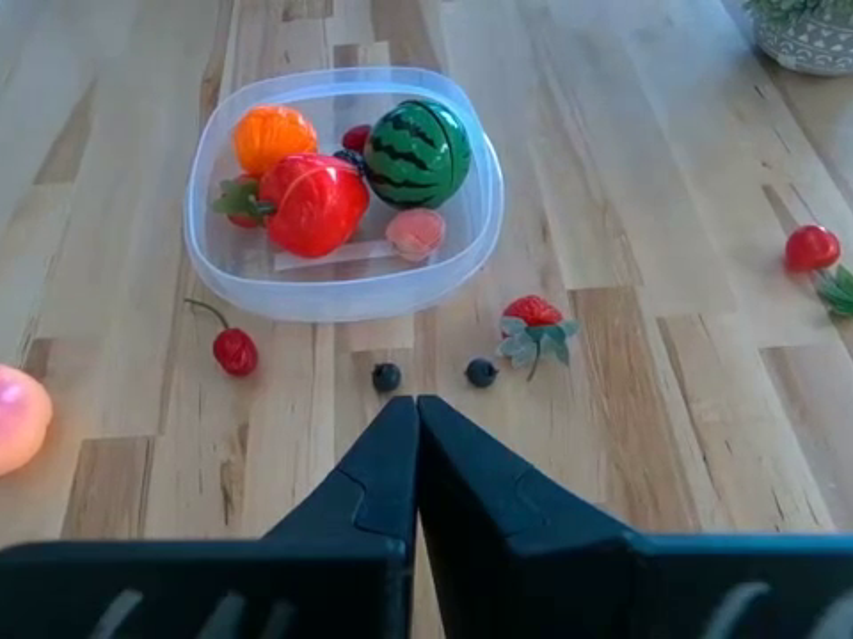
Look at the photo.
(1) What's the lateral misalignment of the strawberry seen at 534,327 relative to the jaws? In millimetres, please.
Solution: 78 mm right.
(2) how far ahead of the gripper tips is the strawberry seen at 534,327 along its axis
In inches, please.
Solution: 7.4 in.
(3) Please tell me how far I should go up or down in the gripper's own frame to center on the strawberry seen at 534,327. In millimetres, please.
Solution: 53 mm down.
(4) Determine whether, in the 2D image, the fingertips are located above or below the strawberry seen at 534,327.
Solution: Below.
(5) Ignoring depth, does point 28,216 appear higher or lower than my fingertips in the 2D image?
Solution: Higher.
